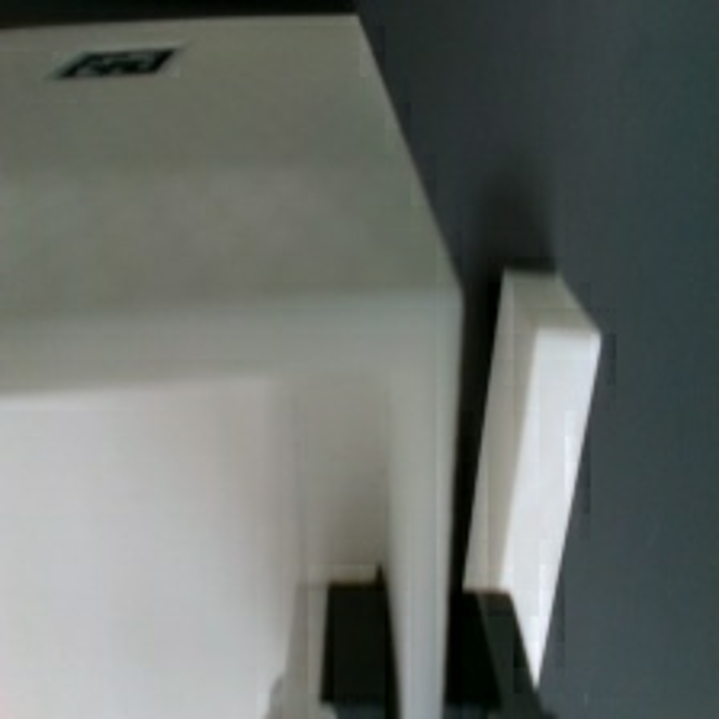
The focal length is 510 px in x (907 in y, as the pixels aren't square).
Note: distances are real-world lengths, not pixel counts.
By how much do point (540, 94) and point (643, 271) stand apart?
2.22 inches

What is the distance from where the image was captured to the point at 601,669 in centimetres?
23.1

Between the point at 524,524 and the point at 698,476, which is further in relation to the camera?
the point at 698,476

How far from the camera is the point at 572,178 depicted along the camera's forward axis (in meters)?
0.172

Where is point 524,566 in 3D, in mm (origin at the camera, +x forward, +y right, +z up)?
(173, 54, -41)

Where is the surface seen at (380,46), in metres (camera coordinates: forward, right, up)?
(0.156, 0.005, 0.053)

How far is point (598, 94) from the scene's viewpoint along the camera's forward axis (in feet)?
0.544

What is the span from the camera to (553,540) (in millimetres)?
171

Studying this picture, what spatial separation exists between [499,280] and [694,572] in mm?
126

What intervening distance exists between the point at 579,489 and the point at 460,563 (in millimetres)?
50

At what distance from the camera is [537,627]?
0.179 m

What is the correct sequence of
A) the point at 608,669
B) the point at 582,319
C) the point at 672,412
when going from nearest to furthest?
the point at 582,319 → the point at 672,412 → the point at 608,669

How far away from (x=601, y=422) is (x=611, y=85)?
7.3 centimetres

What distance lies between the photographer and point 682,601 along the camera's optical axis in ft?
0.740

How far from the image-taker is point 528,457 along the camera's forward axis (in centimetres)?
16.2

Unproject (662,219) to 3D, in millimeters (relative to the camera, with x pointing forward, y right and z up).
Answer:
(179, 105, 27)

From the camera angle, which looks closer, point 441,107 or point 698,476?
point 441,107

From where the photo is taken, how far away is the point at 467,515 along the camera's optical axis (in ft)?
0.665

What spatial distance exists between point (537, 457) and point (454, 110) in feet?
0.223

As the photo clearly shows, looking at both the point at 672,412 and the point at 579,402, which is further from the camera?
the point at 672,412

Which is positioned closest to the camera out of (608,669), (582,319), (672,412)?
(582,319)

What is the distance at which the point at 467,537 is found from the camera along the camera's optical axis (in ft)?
0.672
